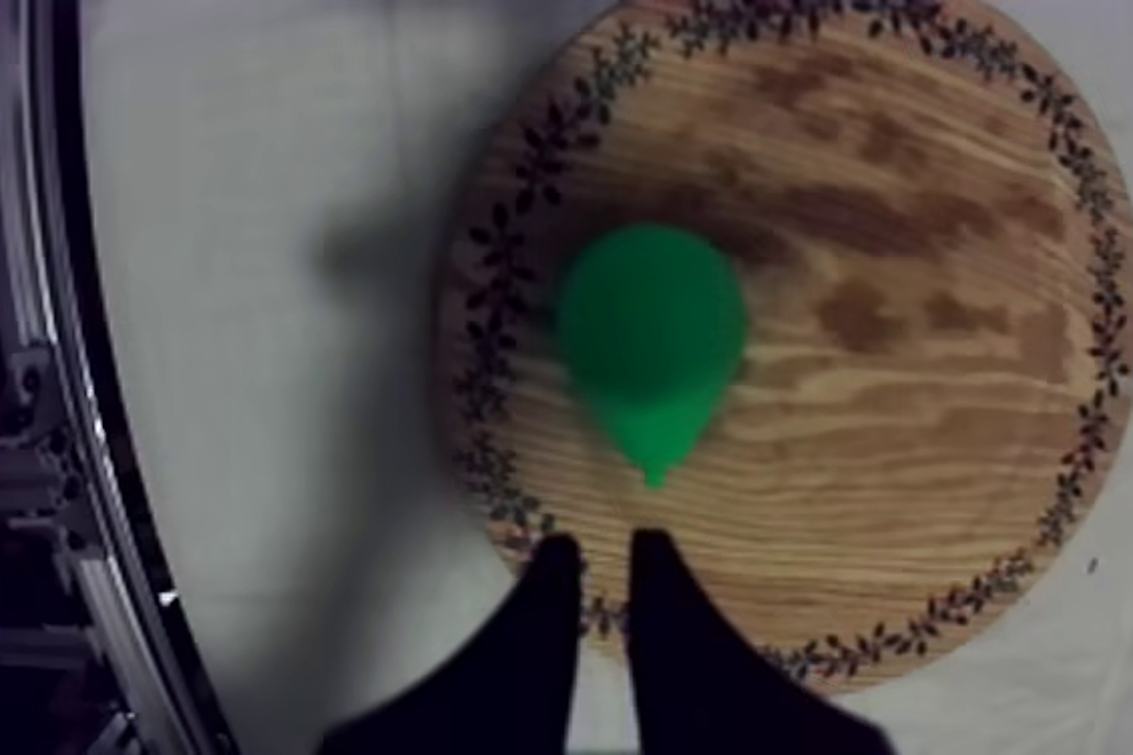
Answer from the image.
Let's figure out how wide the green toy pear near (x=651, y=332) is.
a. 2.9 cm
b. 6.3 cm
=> b
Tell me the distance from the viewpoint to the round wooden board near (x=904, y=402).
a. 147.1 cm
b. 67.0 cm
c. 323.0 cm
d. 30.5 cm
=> d
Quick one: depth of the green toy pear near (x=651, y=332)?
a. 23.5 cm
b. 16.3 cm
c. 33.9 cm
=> a
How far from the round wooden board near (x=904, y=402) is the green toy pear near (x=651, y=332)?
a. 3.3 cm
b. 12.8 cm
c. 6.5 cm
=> b
